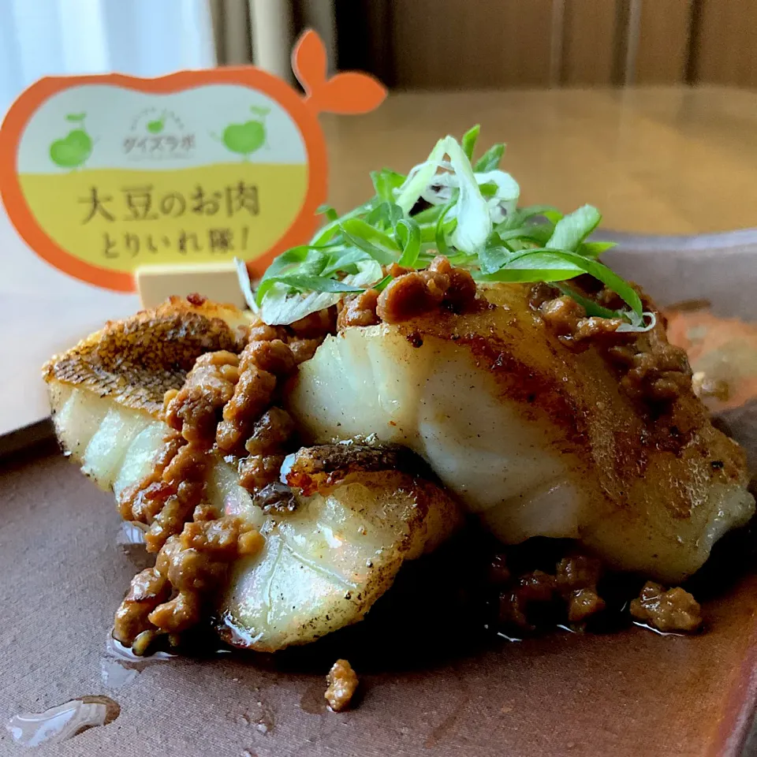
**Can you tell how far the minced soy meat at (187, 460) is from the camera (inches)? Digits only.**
7.1

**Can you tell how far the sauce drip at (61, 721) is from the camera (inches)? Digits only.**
6.2

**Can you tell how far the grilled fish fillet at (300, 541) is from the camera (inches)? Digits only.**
6.6

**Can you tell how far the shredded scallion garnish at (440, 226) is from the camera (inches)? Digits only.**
7.7

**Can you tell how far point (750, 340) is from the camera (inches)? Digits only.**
9.0

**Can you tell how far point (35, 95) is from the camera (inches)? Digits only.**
9.8

